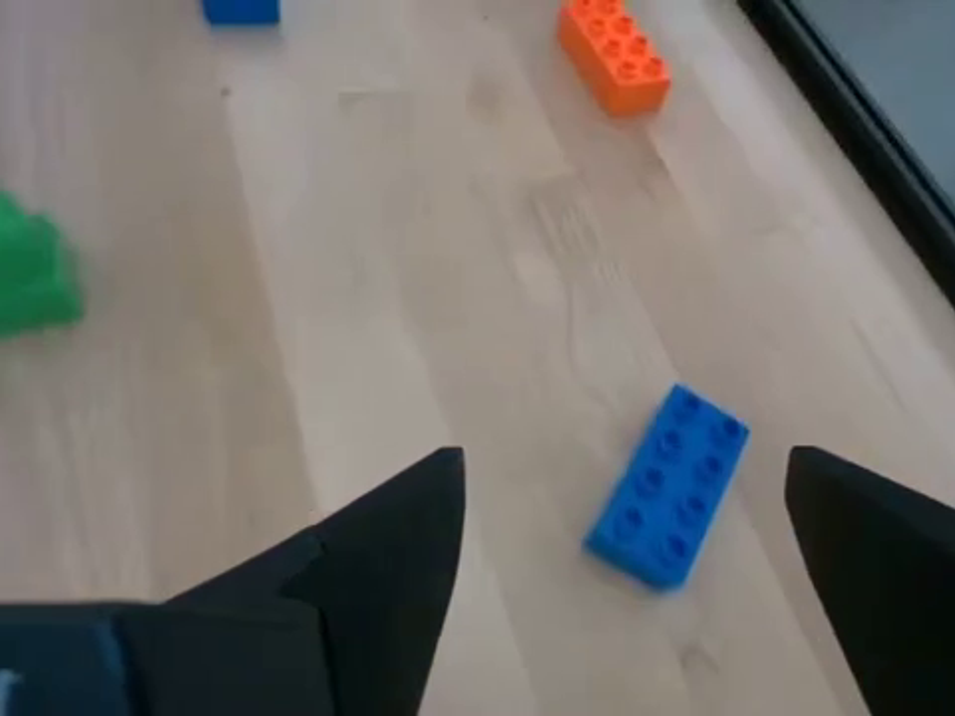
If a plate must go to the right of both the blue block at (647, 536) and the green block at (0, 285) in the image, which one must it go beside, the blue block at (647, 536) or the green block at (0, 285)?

the blue block

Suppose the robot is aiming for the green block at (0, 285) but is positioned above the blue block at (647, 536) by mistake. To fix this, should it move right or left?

left

